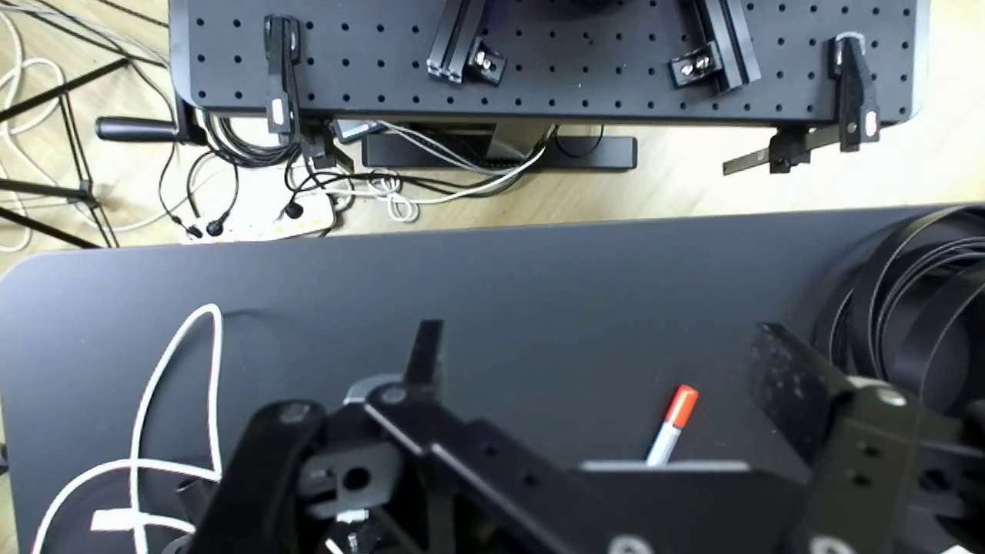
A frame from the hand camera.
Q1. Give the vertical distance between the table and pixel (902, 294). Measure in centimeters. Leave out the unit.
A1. 2.9

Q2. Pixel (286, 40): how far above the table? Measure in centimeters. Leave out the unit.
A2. 1.9

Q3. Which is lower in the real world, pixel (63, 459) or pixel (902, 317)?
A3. pixel (63, 459)

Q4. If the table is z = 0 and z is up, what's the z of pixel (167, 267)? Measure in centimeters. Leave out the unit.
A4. 0.0

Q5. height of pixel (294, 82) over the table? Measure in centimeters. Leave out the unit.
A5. 1.6

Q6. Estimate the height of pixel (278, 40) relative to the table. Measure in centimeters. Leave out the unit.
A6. 2.2

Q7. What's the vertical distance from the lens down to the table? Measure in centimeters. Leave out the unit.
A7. 51.2

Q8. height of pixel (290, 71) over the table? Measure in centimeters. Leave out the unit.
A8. 1.8

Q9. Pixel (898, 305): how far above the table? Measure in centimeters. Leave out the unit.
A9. 2.7

